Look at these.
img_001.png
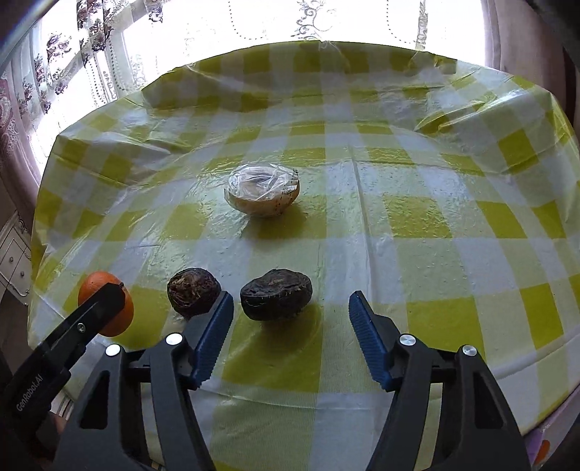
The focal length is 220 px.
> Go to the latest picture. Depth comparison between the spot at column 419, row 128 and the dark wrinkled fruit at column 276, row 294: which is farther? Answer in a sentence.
Of the two, the spot at column 419, row 128 and the dark wrinkled fruit at column 276, row 294, the farther is the spot at column 419, row 128.
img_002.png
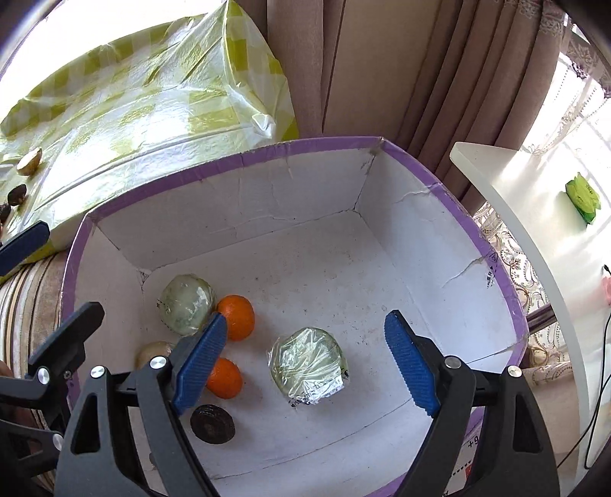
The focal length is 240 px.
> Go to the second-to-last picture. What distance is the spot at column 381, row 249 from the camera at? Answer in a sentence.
The spot at column 381, row 249 has a depth from the camera of 159 millimeters.
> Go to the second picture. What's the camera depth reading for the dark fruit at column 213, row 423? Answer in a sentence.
Measured from the camera, the dark fruit at column 213, row 423 is 143 millimeters away.
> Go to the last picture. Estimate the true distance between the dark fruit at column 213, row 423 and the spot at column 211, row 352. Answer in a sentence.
The estimated distance from the spot at column 211, row 352 to the dark fruit at column 213, row 423 is 115 millimeters.
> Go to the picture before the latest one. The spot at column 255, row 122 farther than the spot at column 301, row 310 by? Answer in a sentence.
The depth of the spot at column 255, row 122 exceeds that of the spot at column 301, row 310 by 248 millimeters.
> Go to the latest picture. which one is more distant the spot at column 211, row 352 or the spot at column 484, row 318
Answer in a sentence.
Of the spot at column 211, row 352 and the spot at column 484, row 318, the camera is farther from the spot at column 484, row 318.
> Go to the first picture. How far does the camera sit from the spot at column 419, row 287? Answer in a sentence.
The image puts the spot at column 419, row 287 at a depth of 133 millimeters.
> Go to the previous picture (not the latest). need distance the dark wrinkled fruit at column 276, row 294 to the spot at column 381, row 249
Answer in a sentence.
Measured in 3D, the distance from the dark wrinkled fruit at column 276, row 294 to the spot at column 381, row 249 is 91 millimeters.
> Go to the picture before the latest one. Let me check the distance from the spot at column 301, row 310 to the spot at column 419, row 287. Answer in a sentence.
A straight line from the spot at column 301, row 310 to the spot at column 419, row 287 would be 82 millimeters long.
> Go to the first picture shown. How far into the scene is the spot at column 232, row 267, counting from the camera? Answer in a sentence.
The spot at column 232, row 267 has a depth from the camera of 167 millimeters.
